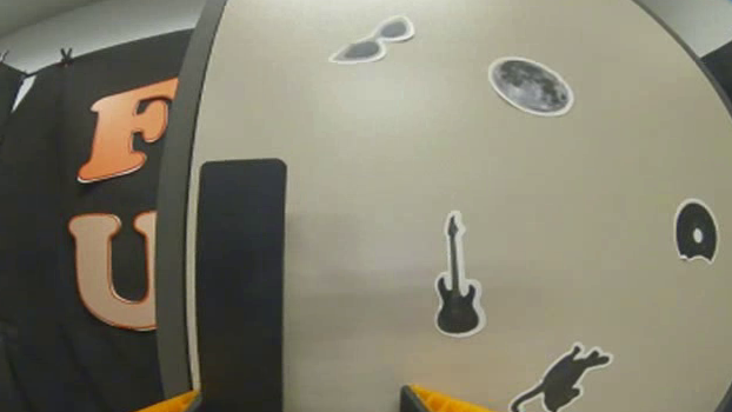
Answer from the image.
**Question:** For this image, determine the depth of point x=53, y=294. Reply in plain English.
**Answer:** Along the camera's viewing axis, point x=53, y=294 is 23.0 inches out.

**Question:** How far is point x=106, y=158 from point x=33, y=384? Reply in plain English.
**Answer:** Point x=33, y=384 lies at a distance from point x=106, y=158 of about 28.6 inches.

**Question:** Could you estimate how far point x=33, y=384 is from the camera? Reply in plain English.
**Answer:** From the lens, point x=33, y=384 is about 19.0 inches away.

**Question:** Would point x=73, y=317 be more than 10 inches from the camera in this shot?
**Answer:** Yes

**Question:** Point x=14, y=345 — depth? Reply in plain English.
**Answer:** From the viewpoint of this photo, point x=14, y=345 is 18.8 inches away.

